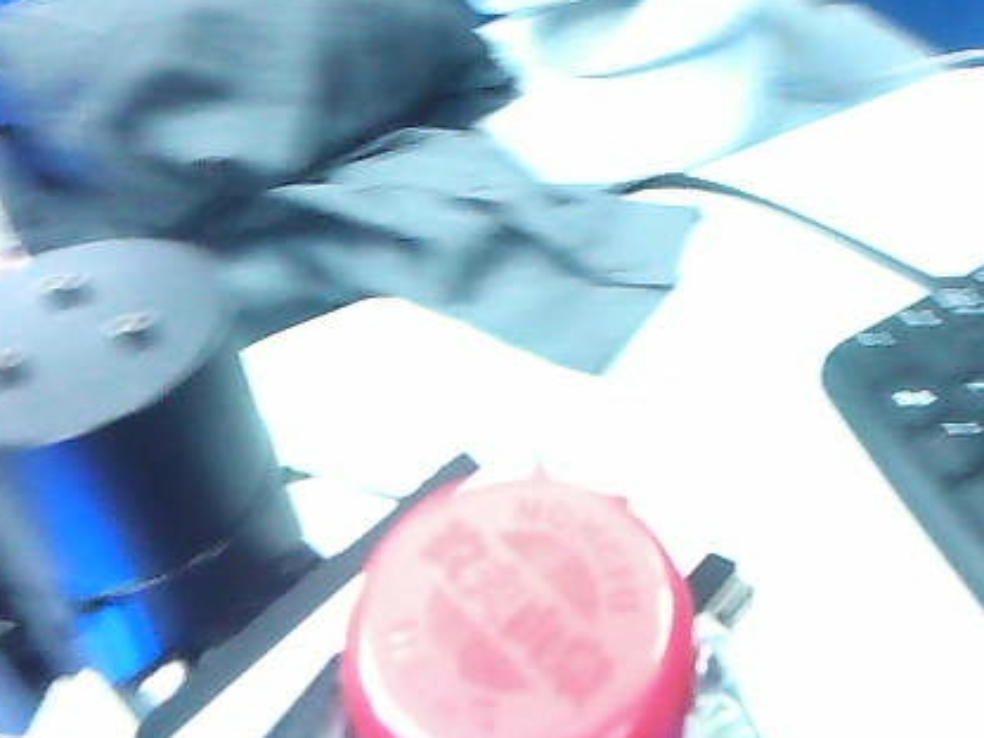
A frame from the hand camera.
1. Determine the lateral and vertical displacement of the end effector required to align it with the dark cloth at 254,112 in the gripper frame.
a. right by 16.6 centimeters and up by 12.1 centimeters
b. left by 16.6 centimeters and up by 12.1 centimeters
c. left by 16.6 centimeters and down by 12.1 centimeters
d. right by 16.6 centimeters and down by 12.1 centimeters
c. left by 16.6 centimeters and down by 12.1 centimeters
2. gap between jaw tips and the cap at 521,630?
0.3 centimeters
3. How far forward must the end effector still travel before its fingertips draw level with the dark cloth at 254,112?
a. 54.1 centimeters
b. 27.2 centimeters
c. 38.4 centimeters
c. 38.4 centimeters
